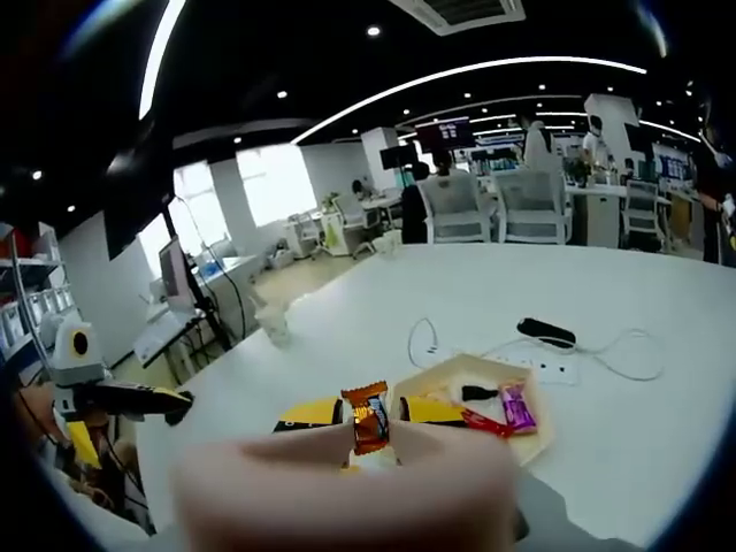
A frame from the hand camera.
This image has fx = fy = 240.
Operator: At what distance from the camera does the spot at pixel (224, 267) appear? Give it in inches.
Robot: 78.9 in
Operator: Is the spot at pixel (274, 386) further away from the camera than the spot at pixel (222, 219)?
Robot: No
Operator: What is the depth value of the spot at pixel (209, 136)? Give it in inches.
Robot: 104.3 in
Operator: I'd like the distance from the camera to the spot at pixel (204, 307). Give it in inches.
Robot: 27.3 in
Operator: Quick one: depth of the spot at pixel (414, 386)? Give it in inches.
Robot: 12.6 in
Operator: What's the depth to the spot at pixel (174, 196)? Give it in inches.
Robot: 15.1 in
